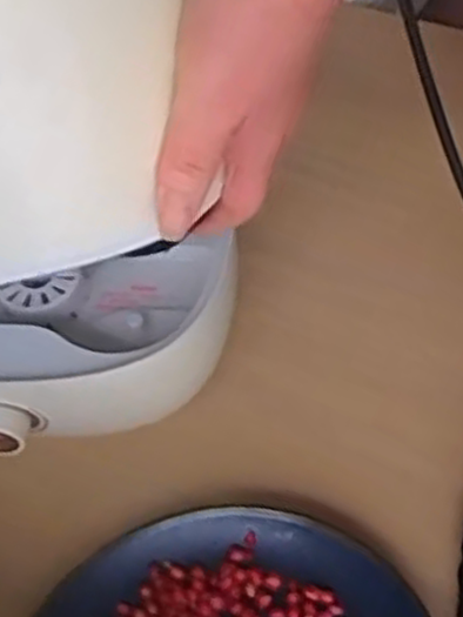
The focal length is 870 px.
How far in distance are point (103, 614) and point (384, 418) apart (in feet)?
0.591

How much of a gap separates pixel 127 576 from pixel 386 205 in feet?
0.904

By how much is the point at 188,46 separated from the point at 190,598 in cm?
25.2

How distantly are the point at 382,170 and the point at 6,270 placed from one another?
11.71 inches

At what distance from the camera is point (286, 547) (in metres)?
0.418

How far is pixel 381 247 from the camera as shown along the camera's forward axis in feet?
1.748

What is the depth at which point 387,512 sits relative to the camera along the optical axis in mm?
439

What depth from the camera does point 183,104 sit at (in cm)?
30.5

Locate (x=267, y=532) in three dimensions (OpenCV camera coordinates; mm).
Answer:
(18, 111, 422)

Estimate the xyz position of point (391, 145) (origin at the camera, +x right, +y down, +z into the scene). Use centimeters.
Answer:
(10.4, -10.4, 55.9)

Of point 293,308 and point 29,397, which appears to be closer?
point 29,397

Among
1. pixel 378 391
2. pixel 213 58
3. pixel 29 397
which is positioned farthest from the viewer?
pixel 378 391

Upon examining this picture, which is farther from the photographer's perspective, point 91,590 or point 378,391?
point 378,391

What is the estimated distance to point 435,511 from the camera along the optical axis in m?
0.435

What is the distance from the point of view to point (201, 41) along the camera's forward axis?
29.5 cm

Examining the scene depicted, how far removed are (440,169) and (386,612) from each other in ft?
0.940

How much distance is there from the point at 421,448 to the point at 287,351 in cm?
9.6

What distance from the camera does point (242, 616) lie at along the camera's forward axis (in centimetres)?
40.8

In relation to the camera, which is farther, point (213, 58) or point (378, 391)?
point (378, 391)

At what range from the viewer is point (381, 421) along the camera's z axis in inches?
18.64

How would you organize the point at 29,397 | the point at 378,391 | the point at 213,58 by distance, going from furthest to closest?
1. the point at 378,391
2. the point at 29,397
3. the point at 213,58

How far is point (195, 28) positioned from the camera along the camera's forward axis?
0.296 m

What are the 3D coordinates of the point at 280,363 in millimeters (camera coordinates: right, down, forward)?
(29, 32, 497)
